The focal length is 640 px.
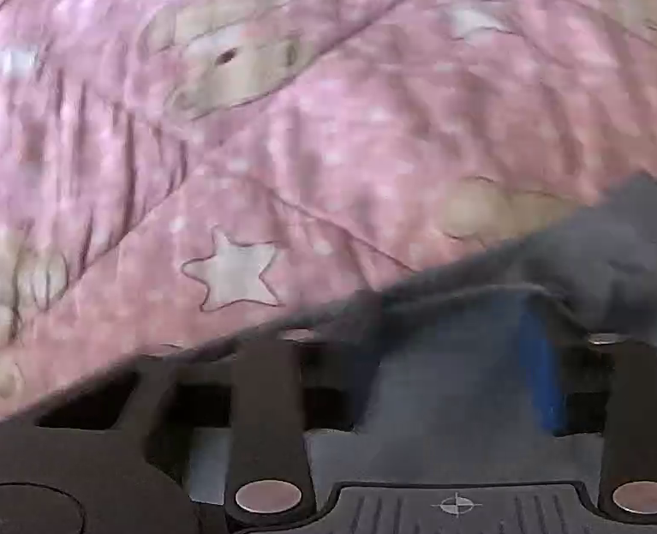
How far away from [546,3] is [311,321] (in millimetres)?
128

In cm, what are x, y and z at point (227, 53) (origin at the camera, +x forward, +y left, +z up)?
(19.1, 3.4, 6.6)

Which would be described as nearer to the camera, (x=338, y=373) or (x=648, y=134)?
(x=338, y=373)

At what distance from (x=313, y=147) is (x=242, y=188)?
2.3 centimetres

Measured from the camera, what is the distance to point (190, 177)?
7.02 inches

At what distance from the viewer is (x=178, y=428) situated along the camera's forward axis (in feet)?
0.27

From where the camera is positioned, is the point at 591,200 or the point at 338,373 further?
the point at 591,200

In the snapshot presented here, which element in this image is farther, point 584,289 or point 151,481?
point 584,289

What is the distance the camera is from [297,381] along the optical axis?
0.09 metres

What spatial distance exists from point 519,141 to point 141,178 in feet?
0.36

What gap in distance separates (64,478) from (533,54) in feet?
0.57

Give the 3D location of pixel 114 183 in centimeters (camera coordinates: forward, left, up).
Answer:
(18.1, 6.4, 2.3)

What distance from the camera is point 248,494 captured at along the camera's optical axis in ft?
0.21

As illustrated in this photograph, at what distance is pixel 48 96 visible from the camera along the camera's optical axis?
0.19 metres

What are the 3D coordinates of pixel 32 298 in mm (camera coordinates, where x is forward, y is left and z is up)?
(172, 87, -11)

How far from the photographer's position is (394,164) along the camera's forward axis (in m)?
0.17

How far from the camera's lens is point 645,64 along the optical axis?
177mm

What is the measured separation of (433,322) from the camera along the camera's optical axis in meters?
0.14

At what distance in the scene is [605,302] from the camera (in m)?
0.14

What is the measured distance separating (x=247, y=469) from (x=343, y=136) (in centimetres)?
12.4

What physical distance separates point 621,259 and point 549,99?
6.0 centimetres

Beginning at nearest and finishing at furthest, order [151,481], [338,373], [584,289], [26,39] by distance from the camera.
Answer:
[151,481]
[338,373]
[584,289]
[26,39]

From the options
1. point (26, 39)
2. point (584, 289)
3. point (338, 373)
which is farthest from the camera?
point (26, 39)
